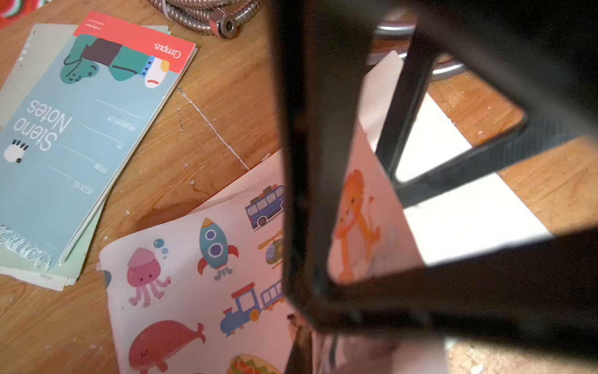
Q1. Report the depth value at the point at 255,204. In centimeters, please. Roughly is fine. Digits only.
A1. 22

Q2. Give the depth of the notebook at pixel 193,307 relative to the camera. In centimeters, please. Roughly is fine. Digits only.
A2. 20

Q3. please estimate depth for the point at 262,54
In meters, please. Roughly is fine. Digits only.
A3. 0.27

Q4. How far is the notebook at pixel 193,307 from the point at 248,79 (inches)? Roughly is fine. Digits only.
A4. 8

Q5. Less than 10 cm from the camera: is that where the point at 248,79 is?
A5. no

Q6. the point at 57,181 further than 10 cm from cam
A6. yes

